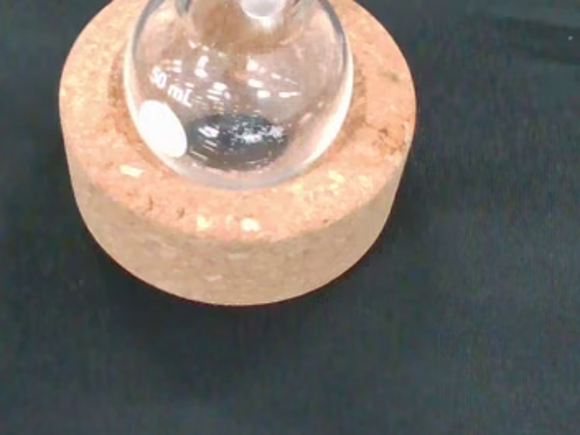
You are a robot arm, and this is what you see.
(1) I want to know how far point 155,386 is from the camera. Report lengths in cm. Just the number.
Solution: 21.3
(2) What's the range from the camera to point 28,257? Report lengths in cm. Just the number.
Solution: 22.7
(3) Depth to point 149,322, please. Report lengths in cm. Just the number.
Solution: 22.1
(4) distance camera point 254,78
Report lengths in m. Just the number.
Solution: 0.200
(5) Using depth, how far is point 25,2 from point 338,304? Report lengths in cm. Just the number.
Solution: 12.2
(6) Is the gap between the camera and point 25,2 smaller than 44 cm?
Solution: yes
